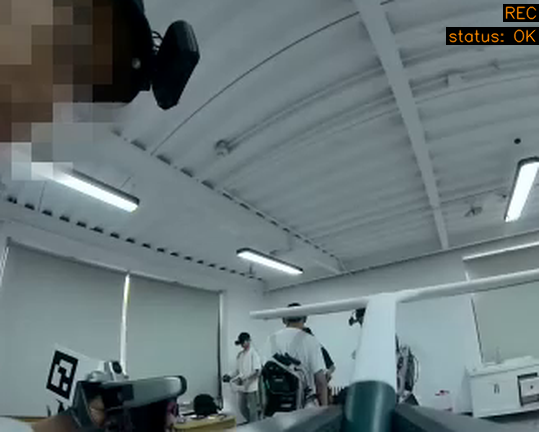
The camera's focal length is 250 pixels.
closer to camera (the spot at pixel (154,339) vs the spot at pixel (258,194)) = the spot at pixel (258,194)
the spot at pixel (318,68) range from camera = 1.4 meters
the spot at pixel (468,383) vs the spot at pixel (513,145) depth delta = 0.7 meters
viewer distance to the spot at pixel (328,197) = 2.6 meters
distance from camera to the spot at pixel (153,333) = 3.6 meters
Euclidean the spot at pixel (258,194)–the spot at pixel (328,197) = 0.7 meters
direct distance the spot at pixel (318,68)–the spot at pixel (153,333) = 3.9 meters
